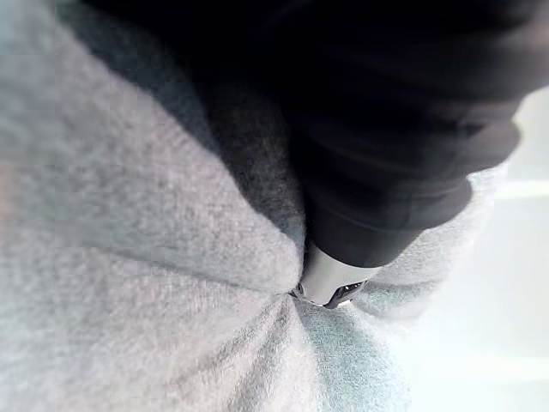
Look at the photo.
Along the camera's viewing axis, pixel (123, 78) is 1.9 inches out.
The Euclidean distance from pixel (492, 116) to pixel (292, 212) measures 1.9 inches.
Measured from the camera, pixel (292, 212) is 2.7 inches away.
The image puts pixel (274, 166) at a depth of 2.6 inches.
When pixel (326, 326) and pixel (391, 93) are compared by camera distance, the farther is pixel (326, 326).
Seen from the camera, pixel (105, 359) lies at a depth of 2.1 inches.
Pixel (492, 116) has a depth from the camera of 2.1 inches.
